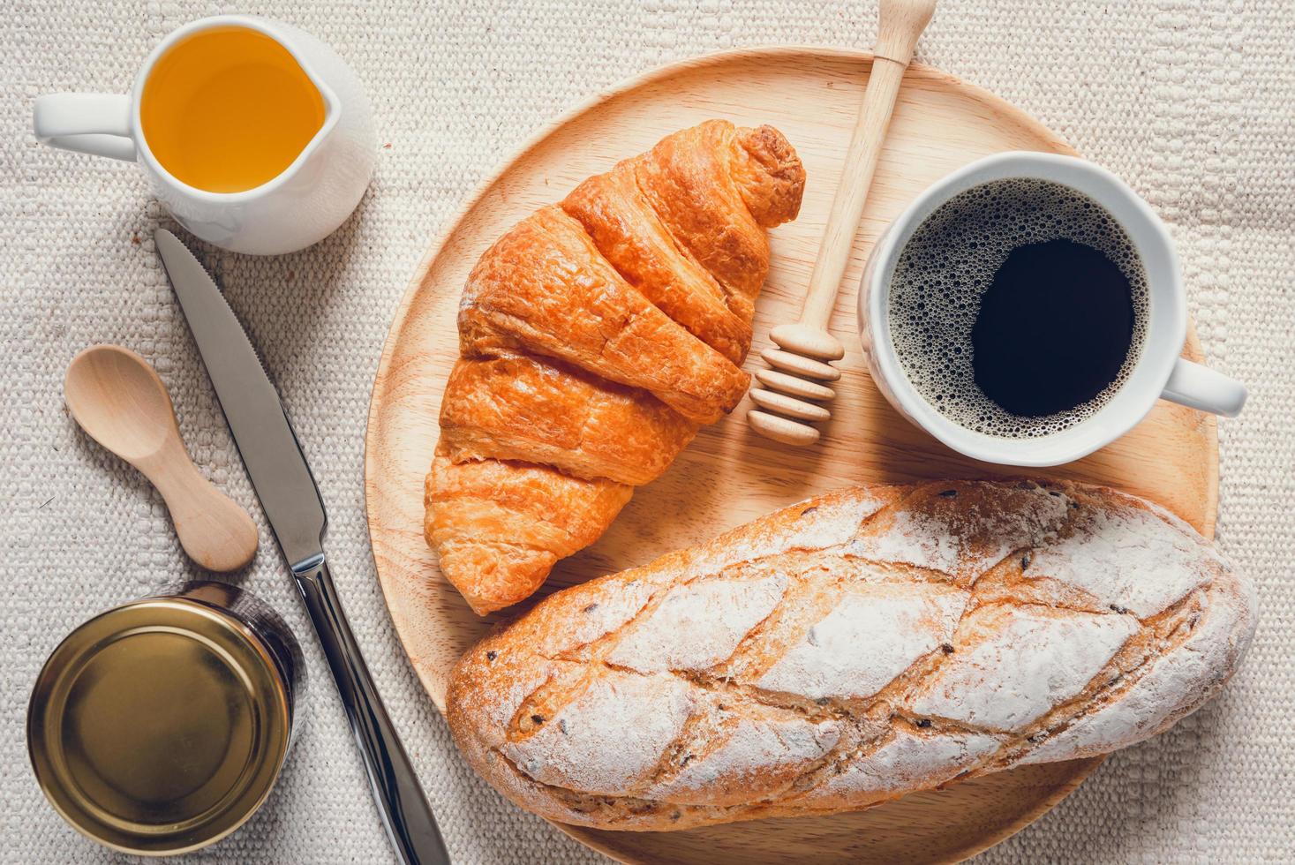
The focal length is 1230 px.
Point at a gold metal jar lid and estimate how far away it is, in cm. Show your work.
Position in the image: (160, 726)
Edges: (41, 781), (279, 673)
Size in the image = √((279 − 41)² + (781 − 673)²) = 261 px
True size ≈ 7.9 cm
Depth = focal length × true size / size in the image = 1230 × 7.9 / 261 = 37.2 cm
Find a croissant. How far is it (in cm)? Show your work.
Position in the image: (598, 349)
Edges: (451, 579), (750, 128)
Size in the image = √((750 − 451)² + (579 − 128)²) = 541 px
True size ≈ 16.2 cm
Depth = focal length × true size / size in the image = 1230 × 16.2 / 541 = 36.8 cm
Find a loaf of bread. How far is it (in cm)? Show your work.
Position in the image: (856, 657)
Edges: (455, 728), (1245, 585)
Size in the image = √((1245 − 455)² + (728 − 585)²) = 803 px
True size ≈ 23.6 cm
Depth = focal length × true size / size in the image = 1230 × 23.6 / 803 = 36.1 cm
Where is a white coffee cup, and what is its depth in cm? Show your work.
Position in the image: (1144, 372)
Edges: (864, 271), (1245, 390)
Size in the image = √((1245 − 864)² + (390 − 271)²) = 399 px
True size ≈ 11.3 cm
Depth = focal length × true size / size in the image = 1230 × 11.3 / 399 = 34.8 cm
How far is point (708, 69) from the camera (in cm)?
40.0
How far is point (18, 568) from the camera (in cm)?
41.9
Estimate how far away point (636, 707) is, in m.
0.358
